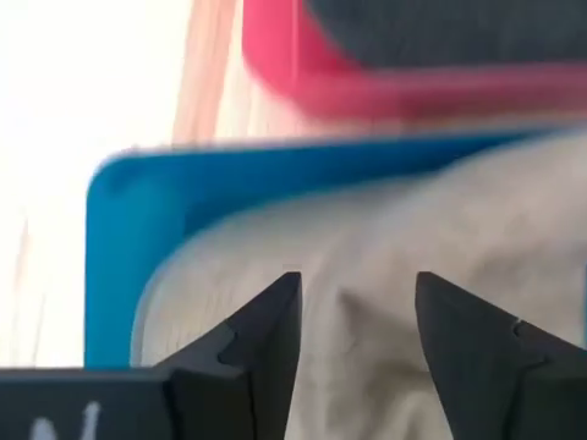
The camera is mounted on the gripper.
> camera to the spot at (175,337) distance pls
17.5 cm
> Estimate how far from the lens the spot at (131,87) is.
24.9 cm
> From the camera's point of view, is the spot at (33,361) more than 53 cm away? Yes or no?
no
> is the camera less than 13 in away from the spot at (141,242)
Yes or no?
yes
